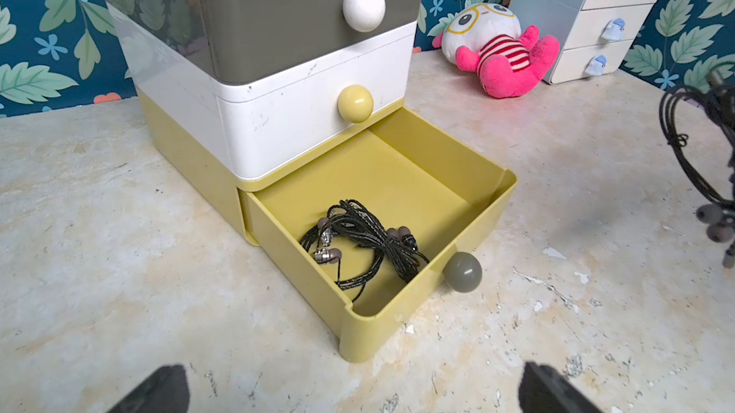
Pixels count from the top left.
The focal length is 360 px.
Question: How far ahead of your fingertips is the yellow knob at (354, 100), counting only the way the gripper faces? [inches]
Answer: Approx. 8 in.

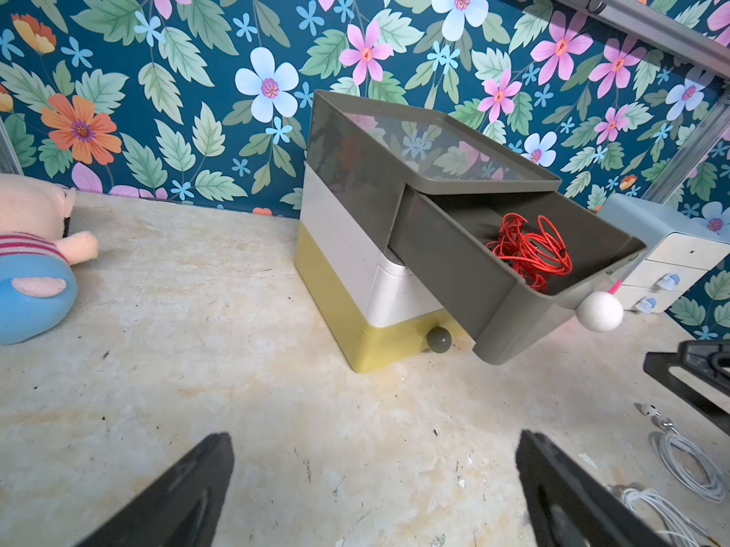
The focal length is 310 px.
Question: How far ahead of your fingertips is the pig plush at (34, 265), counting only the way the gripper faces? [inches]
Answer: Approx. 7 in.

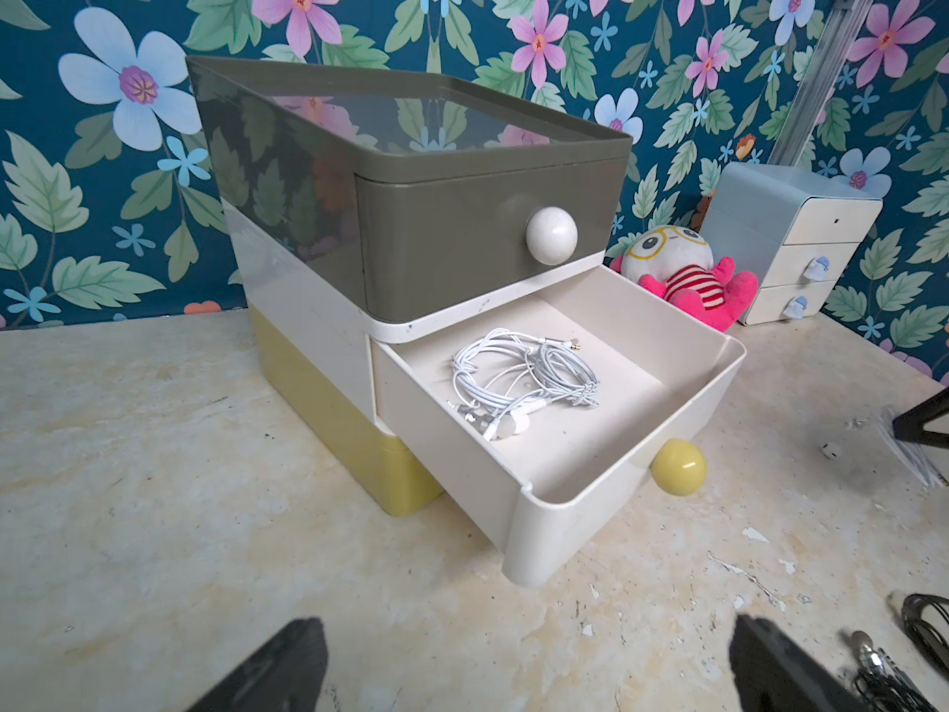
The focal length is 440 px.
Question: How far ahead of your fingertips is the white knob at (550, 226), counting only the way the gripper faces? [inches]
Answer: Approx. 7 in.

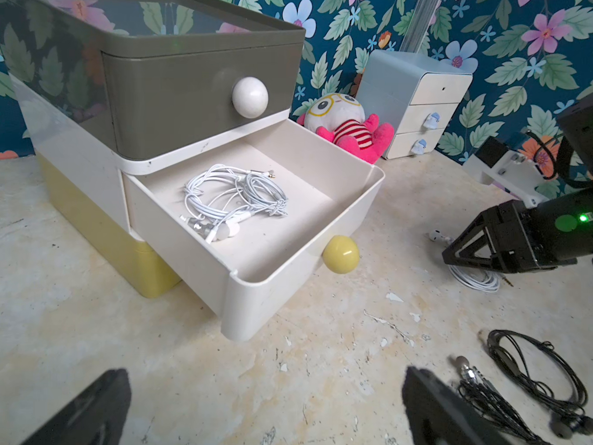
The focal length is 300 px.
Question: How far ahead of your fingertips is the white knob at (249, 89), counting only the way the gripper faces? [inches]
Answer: Approx. 7 in.

